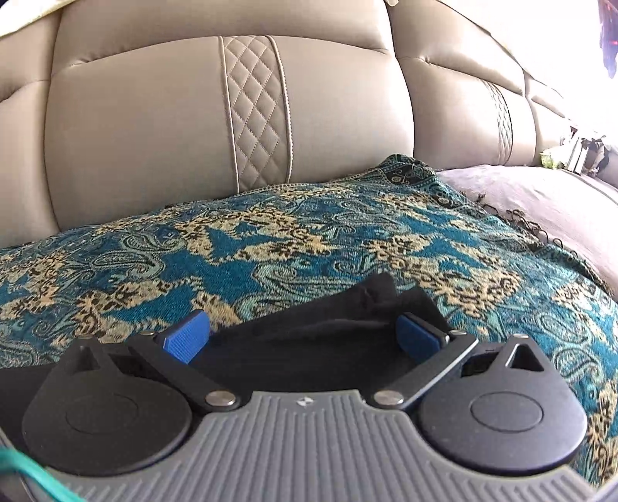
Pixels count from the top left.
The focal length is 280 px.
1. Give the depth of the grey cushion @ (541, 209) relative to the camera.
38.7 cm
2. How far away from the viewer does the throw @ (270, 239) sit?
23.8 cm
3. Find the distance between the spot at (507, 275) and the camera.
20.9 cm
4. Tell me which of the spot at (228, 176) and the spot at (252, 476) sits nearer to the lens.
The spot at (252, 476)
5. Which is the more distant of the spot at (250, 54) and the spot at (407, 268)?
The spot at (250, 54)
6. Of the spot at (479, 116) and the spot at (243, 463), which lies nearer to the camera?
The spot at (243, 463)
